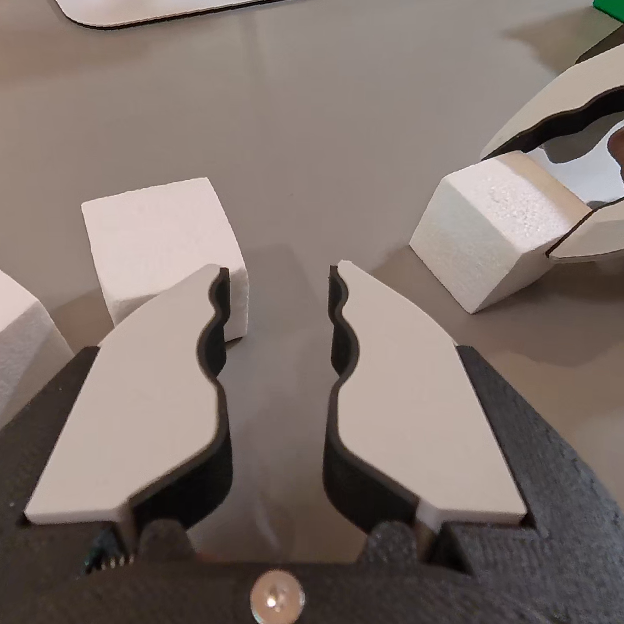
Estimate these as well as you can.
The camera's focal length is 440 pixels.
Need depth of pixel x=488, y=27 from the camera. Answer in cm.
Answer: about 37.8 cm
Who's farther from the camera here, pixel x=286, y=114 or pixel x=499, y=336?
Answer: pixel x=286, y=114
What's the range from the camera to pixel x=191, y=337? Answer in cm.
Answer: about 9.4 cm
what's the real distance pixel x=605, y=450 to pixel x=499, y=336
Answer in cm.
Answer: about 6.1 cm
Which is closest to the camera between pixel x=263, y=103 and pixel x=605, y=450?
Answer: pixel x=605, y=450
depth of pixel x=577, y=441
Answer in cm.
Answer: about 19.4 cm
